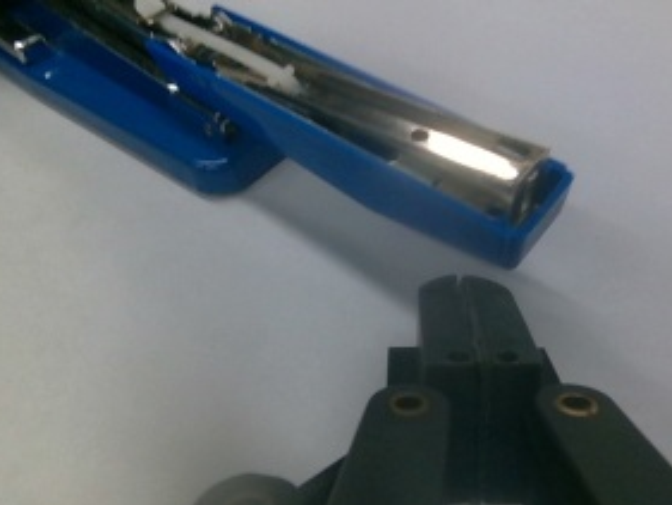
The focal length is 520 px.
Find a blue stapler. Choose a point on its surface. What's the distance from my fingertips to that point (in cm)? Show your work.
Where the fingertips would meet: pixel (454, 316), depth ≈ 11.2 cm
Blue stapler: pixel (214, 96), depth ≈ 13.4 cm
Ahead = object depth − fingertip depth = 13.4 − 11.2 = 2.2 cm
Right of the fingertips ≈ -6.0 cm
Down from the fingertips ≈ -5.6 cm
Straight-line distance = √(ahead² + right² + down²) = √(2.2² + (-6.0)² + (-5.6)²) = 8.5 cm
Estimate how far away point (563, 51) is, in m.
0.192
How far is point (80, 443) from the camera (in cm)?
11.0
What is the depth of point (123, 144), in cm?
15.6
